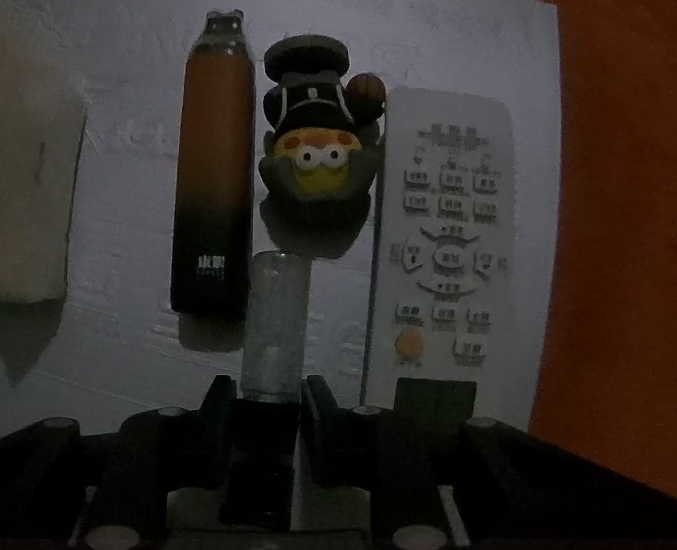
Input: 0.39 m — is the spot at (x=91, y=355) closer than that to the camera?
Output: yep
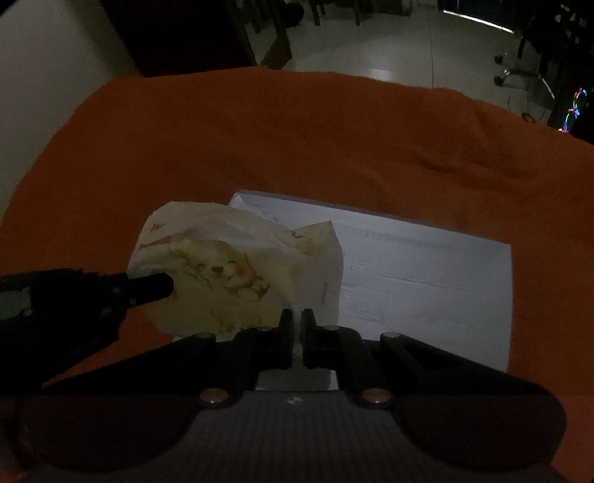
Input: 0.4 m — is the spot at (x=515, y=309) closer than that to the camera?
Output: yep
